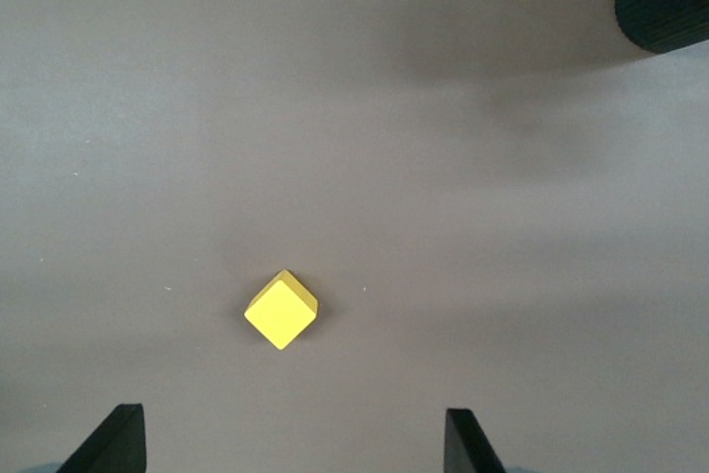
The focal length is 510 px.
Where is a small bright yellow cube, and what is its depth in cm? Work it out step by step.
Position in the image: (284, 305)
Edges: (263, 290), (302, 329)
Size in pixels = √((302 − 263)² + (329 − 290)²) = 55 px
Physical size ≈ 5.0 cm
Depth = focal length × physical size / size in pixels = 510 × 5.0 / 55 = 46.4 cm
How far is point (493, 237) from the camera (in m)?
0.51
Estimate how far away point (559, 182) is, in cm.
50.3
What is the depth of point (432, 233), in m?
0.51
